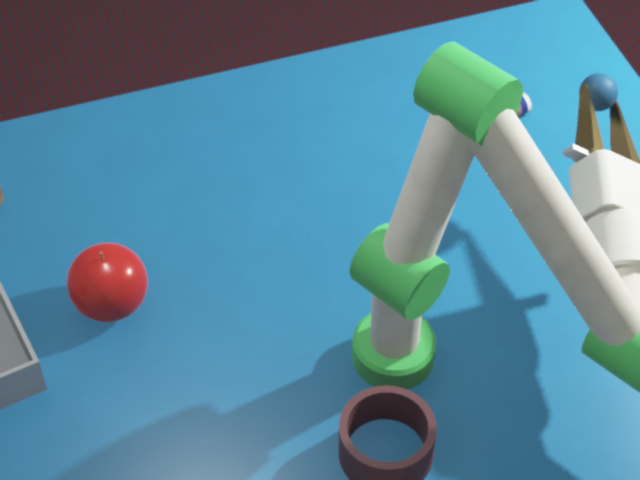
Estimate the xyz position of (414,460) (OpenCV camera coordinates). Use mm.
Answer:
(86, 202, 1163)

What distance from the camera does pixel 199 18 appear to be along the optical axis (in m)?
2.567

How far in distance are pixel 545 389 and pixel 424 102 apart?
13.85 inches

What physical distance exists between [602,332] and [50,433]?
1.756 ft

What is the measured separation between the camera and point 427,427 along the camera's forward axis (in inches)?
46.97

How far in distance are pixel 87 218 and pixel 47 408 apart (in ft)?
0.818

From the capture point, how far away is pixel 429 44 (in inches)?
63.17

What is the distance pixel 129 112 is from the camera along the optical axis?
5.004 ft

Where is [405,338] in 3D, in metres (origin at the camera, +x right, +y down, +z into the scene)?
(0.083, 0.095, 1.228)

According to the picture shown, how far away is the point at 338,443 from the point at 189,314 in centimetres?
22.7

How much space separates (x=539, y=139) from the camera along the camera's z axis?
1496 mm

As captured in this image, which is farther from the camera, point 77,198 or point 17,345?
point 77,198

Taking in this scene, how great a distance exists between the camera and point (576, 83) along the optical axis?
5.112 ft

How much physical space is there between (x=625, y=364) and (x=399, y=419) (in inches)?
9.01

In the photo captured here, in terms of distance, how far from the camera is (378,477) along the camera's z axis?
116.9 cm

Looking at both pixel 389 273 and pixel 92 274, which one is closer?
pixel 389 273

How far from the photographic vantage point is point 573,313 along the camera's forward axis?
1.331 meters

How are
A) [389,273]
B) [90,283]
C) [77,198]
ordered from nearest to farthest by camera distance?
[389,273], [90,283], [77,198]

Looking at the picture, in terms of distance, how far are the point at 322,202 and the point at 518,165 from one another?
385 mm

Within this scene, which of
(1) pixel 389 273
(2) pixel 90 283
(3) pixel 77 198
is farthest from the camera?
(3) pixel 77 198

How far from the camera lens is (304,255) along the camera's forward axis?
138.2 centimetres

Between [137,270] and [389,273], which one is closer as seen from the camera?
[389,273]

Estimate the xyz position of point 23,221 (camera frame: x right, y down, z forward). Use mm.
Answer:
(-330, -21, 1413)
